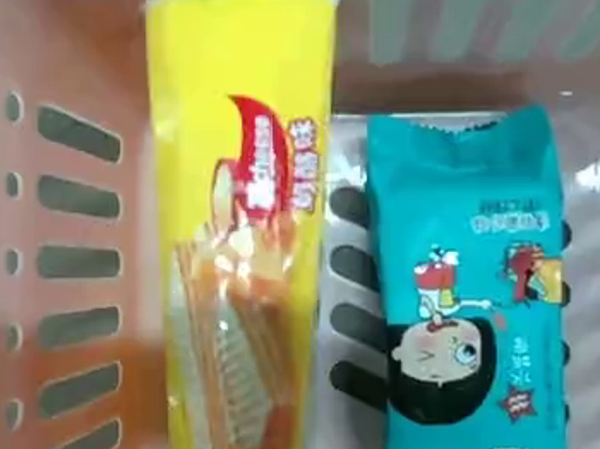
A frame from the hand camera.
farther object (the yellow flat box at column 240, row 263 | the teal packet at column 470, row 367)	The teal packet.
Euclidean the teal packet at column 470, row 367–the yellow flat box at column 240, row 263	8.5 cm.
range to the point at column 129, row 432	19.8 cm.
estimated depth of the point at column 551, row 168	17.6 cm.
the point at column 139, row 374 to the point at column 129, row 432 straight line	1.8 cm.
